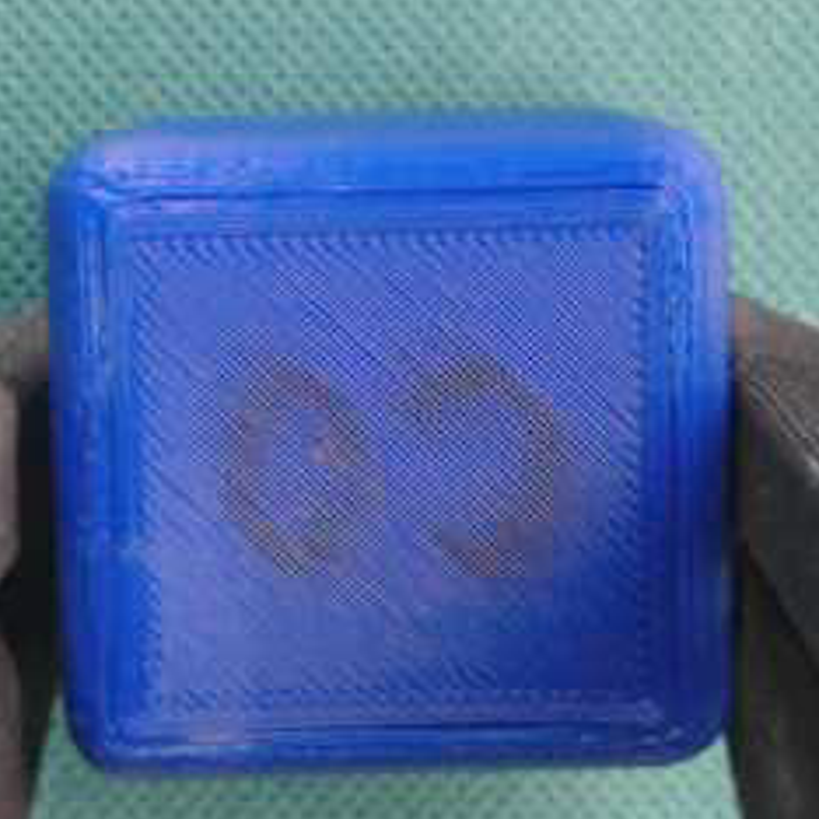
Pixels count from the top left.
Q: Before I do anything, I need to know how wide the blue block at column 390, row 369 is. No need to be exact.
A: 4 centimeters.
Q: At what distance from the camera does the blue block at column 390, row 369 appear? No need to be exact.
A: 13 centimeters.
